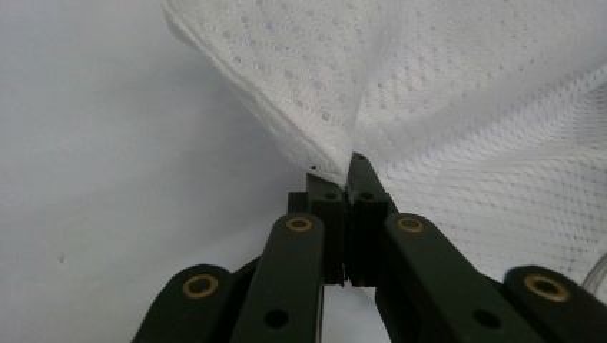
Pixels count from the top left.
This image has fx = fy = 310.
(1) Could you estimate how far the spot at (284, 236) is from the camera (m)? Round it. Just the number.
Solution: 0.07
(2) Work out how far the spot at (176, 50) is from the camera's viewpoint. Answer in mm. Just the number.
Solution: 124
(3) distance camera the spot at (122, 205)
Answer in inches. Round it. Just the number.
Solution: 4
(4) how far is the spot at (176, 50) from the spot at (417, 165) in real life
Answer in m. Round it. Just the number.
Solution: 0.12
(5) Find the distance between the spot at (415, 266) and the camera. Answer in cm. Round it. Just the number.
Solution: 6
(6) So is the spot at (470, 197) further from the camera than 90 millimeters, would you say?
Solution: yep
